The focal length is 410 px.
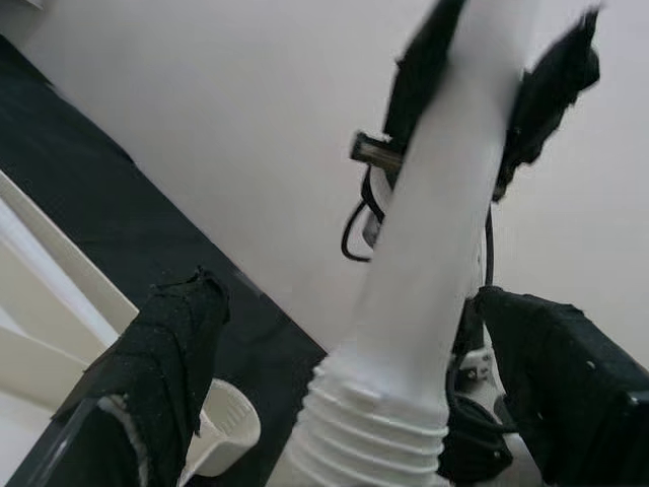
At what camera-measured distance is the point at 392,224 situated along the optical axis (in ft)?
0.579

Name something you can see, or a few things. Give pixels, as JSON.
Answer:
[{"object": "white leg", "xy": [435, 255]}]

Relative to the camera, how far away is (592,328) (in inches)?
2.91

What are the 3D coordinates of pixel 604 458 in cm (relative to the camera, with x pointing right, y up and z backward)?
(4.2, -3.3, -6.4)

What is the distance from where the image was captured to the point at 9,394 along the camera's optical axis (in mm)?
218

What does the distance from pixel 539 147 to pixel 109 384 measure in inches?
7.29

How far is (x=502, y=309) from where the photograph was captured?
9.6cm

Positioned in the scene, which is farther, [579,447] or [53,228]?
[53,228]

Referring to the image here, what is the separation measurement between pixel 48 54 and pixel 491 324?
1.009m

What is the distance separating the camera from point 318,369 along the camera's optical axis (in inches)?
6.25

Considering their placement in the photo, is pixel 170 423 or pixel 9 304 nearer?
pixel 170 423

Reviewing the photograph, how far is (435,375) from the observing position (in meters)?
0.156

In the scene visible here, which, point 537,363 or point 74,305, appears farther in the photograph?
point 74,305

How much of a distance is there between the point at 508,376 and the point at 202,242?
63.3cm

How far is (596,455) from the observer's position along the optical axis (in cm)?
6.5

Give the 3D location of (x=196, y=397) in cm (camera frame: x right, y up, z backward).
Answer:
(-2.6, -2.9, -7.8)

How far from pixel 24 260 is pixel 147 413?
0.265 meters

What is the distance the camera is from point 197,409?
78mm
